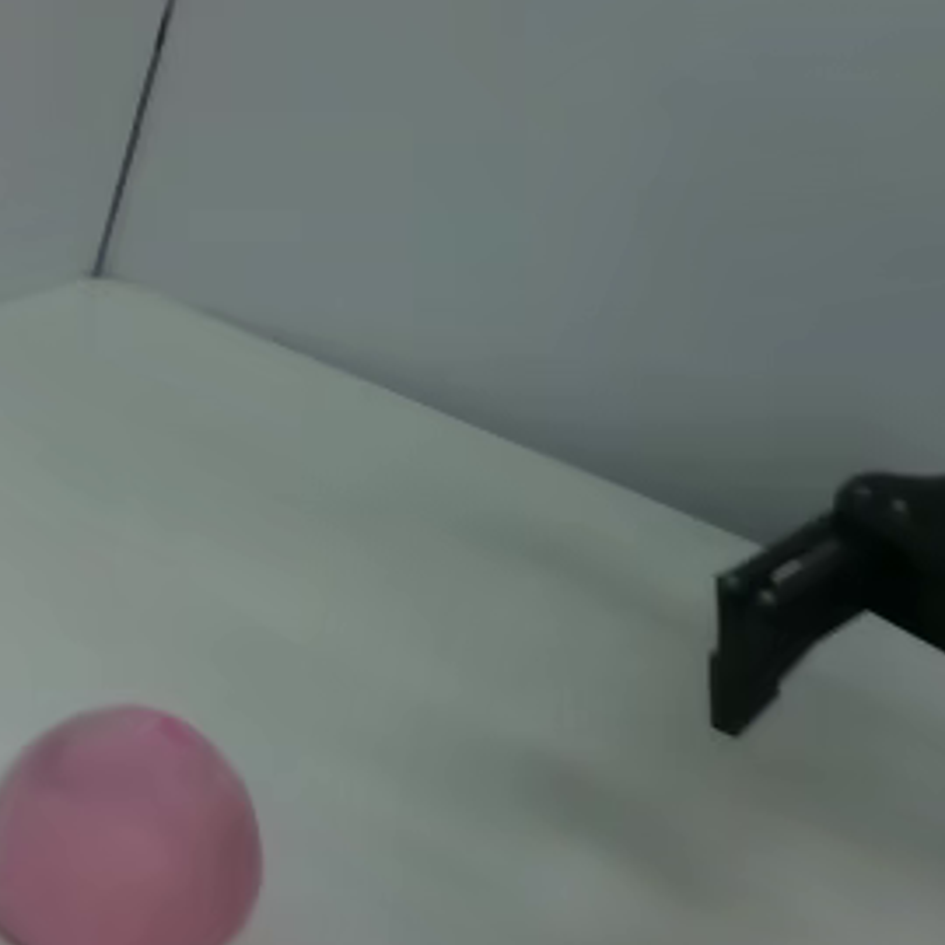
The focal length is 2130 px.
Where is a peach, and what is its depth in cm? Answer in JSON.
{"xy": [110, 841], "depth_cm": 45.3}
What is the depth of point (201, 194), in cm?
92.8
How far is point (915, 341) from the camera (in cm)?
84.6
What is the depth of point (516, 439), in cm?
91.0
